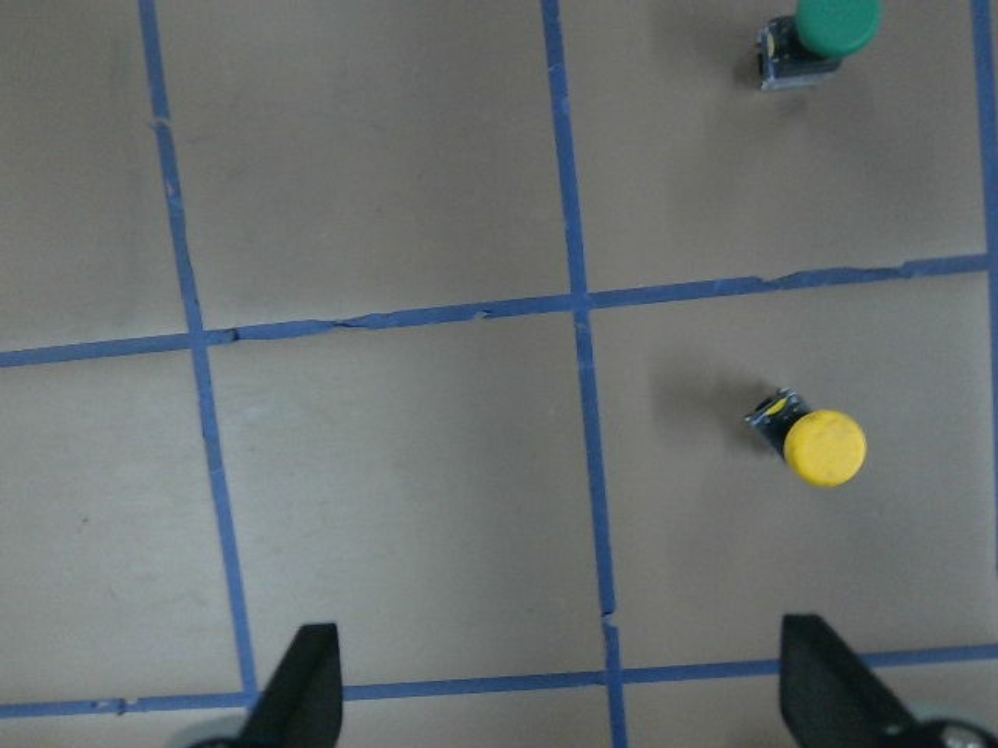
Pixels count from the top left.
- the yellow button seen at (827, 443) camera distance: 36.0 centimetres
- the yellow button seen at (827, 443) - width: 3.9 centimetres
